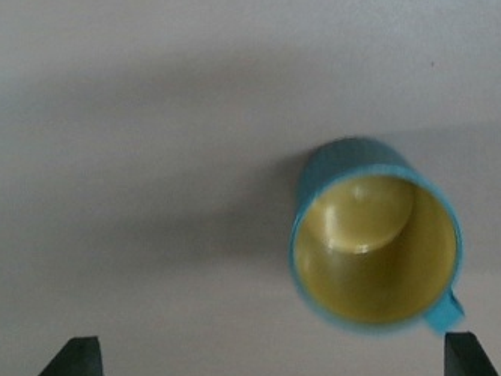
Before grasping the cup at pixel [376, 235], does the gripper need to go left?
No
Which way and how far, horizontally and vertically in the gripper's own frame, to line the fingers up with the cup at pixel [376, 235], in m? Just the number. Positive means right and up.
[0.054, -0.029]
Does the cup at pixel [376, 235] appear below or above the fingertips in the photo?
Above
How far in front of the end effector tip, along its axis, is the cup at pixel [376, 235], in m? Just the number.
0.203
